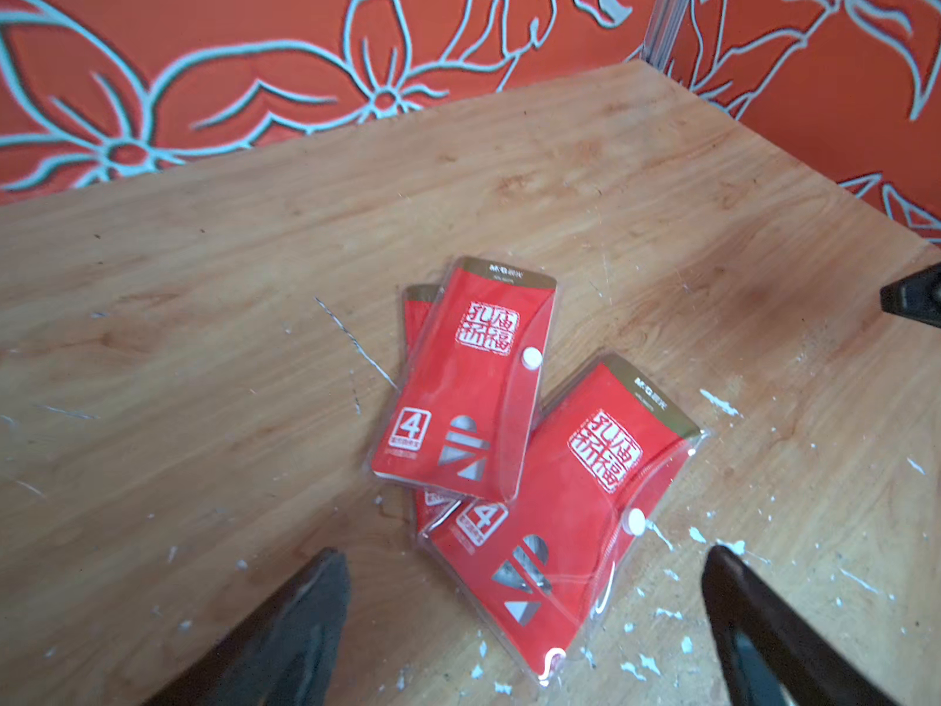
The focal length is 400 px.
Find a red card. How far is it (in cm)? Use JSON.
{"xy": [534, 552], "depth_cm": 19.5}
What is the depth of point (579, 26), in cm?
53.5
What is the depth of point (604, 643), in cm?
19.0
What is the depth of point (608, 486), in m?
0.222
